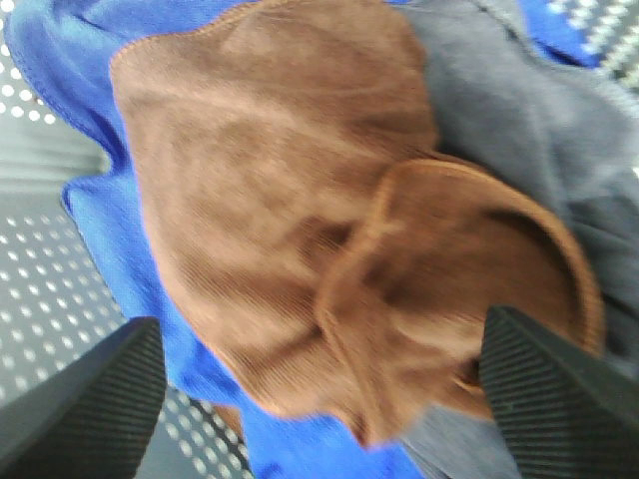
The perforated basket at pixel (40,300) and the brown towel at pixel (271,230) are 13 cm apart.
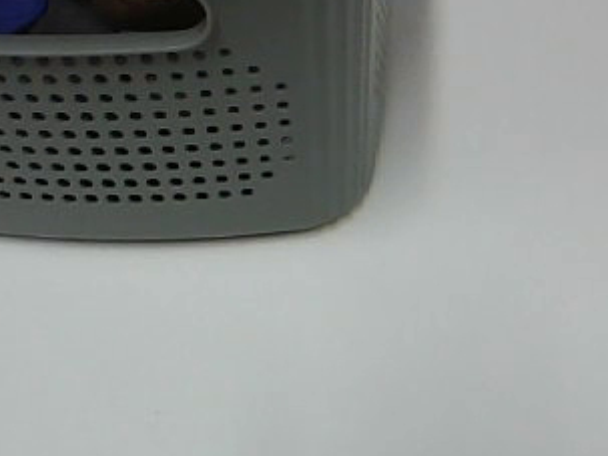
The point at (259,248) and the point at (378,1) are 13 cm apart.
